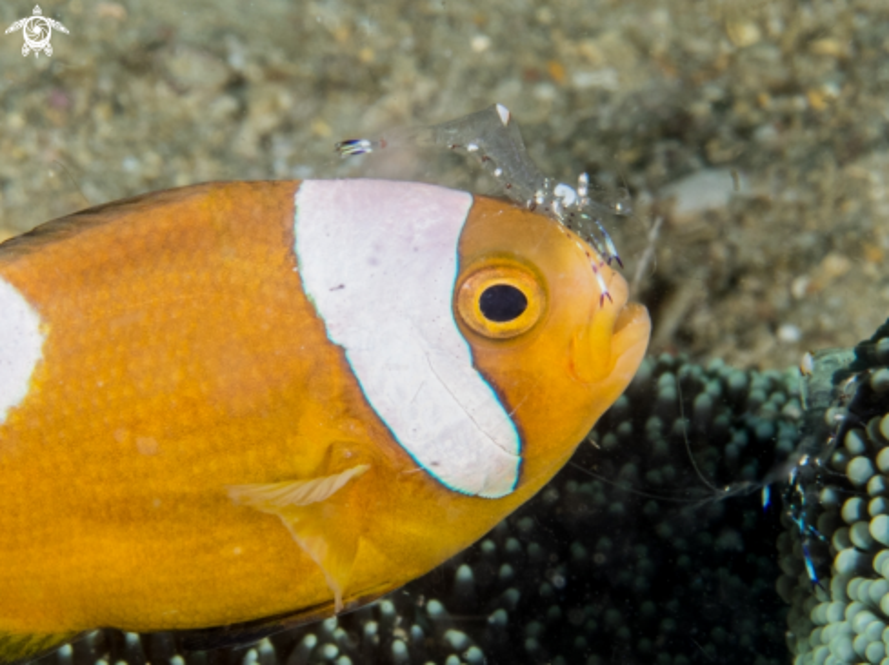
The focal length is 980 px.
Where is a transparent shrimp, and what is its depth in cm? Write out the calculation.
Position in the image: (517, 177)
Edge pixels: (346, 140), (622, 264)
Size in the image = sqrt((622 - 346)^2 + (264 - 140)^2) = 303 px
Actual size: about 2.5 cm
Distance from the camera = focal length * actual size / size in the image = 980 * 2.5 / 303 = 8.1 cm
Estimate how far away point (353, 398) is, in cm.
7.8
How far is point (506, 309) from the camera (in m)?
0.076
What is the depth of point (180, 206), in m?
0.079
